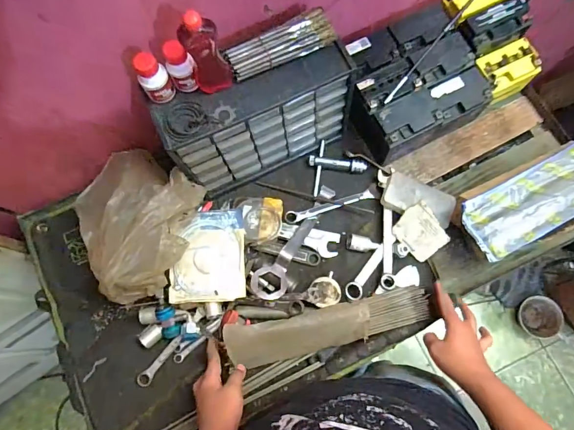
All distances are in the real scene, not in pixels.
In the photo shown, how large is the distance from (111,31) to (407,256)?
57.6cm

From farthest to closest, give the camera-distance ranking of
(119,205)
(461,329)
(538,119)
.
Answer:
(538,119) > (119,205) > (461,329)

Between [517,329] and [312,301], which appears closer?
[312,301]

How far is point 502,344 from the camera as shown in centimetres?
133.6

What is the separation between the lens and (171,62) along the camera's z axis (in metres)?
0.516

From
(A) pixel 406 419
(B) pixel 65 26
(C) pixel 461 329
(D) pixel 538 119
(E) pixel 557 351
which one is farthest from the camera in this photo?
(E) pixel 557 351

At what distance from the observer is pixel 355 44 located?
2.239ft

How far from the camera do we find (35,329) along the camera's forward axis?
1.110 metres

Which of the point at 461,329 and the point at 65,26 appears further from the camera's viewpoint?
the point at 461,329

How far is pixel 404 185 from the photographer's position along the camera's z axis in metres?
0.682

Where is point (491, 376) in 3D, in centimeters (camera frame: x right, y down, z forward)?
(26.9, 21.2, 48.2)

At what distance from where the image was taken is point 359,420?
1.099 ft

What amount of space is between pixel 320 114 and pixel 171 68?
0.239 meters

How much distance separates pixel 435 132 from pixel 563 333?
3.494 ft

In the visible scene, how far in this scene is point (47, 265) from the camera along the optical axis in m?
0.713

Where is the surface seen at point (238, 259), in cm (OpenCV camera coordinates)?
(-8.4, 7.8, 65.9)

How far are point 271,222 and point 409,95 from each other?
1.081 feet

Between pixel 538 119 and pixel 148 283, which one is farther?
pixel 538 119

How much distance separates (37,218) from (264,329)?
48.3cm

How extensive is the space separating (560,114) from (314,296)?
1.305m

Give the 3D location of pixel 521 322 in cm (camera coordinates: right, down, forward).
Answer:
(84.1, 38.8, 132.0)

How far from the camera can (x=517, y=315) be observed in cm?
132.9

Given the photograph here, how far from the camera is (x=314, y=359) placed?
0.633 m
